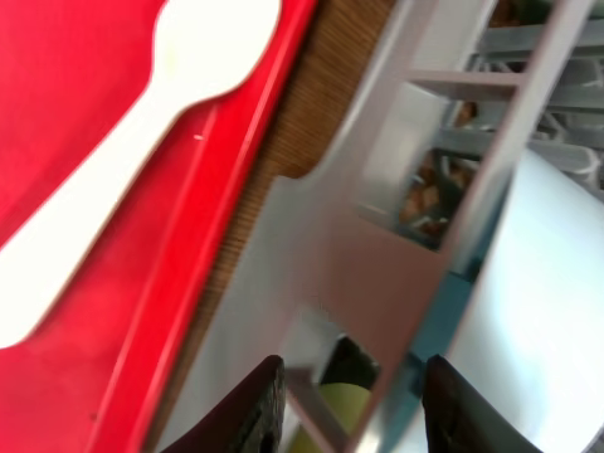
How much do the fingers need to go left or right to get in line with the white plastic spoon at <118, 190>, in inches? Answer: left by 3.2 inches
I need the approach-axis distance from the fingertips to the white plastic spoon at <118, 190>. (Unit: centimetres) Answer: 6.0 centimetres
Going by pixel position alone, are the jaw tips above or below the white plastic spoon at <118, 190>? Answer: below
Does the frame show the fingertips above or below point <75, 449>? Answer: above
